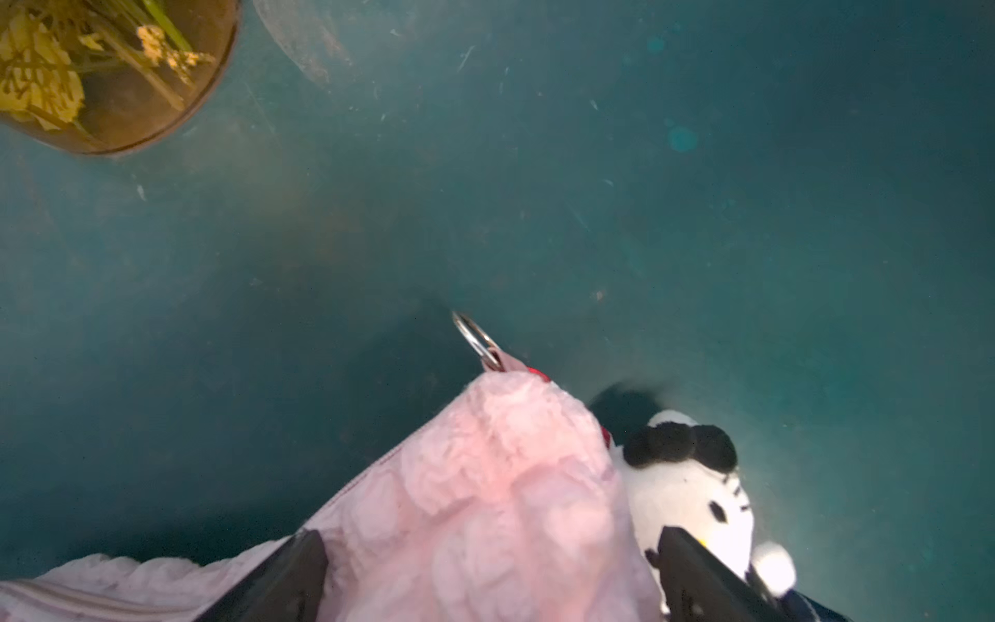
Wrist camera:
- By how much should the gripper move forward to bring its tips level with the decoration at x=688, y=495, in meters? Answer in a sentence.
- The approach-axis offset between the TCP and the decoration at x=688, y=495 is 0.019 meters.
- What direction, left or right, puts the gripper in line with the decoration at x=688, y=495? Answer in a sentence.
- The decoration at x=688, y=495 lies to the gripper's right.
